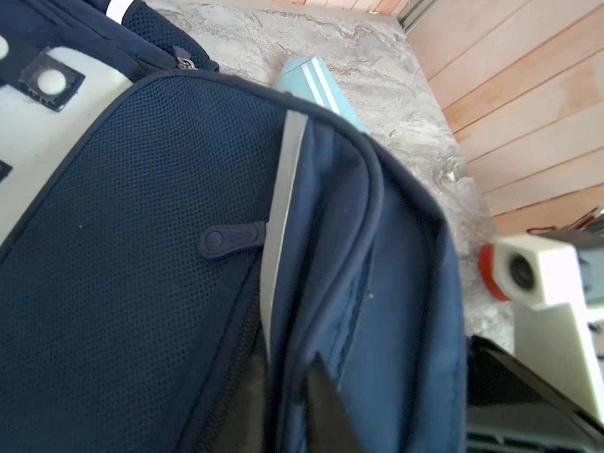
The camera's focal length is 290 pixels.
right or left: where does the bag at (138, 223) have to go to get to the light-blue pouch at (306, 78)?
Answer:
right
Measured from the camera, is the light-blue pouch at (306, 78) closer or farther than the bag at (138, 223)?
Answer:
farther
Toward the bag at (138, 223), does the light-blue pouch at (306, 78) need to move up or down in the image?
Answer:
down
